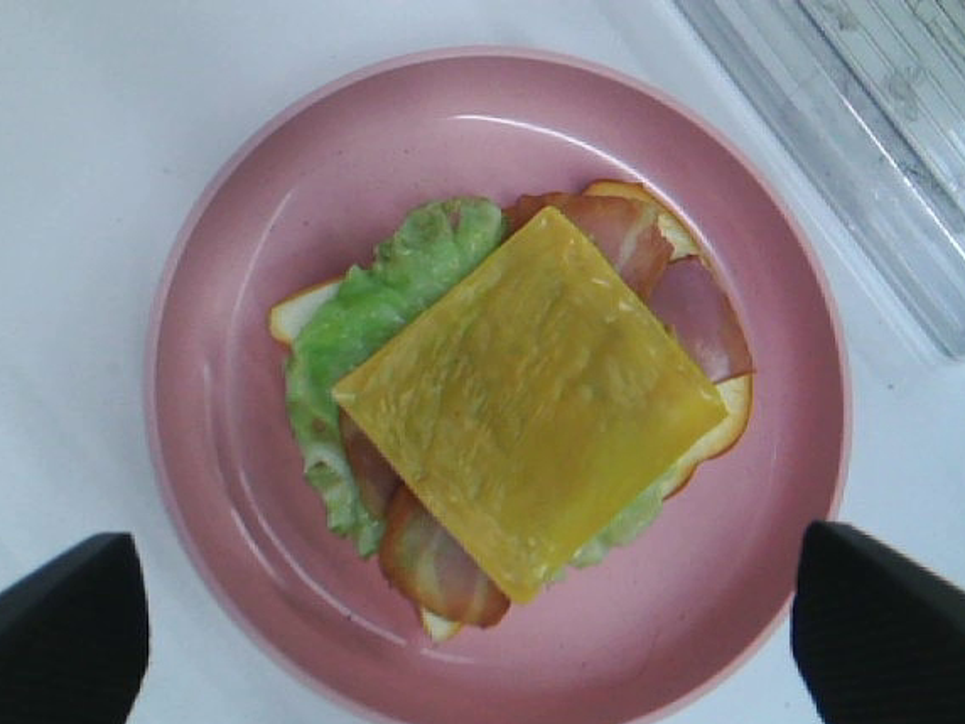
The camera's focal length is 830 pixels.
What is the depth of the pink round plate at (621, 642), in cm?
24.2
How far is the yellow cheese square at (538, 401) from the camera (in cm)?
23.2
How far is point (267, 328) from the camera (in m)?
0.257
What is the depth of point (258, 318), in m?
0.256
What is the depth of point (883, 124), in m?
0.251
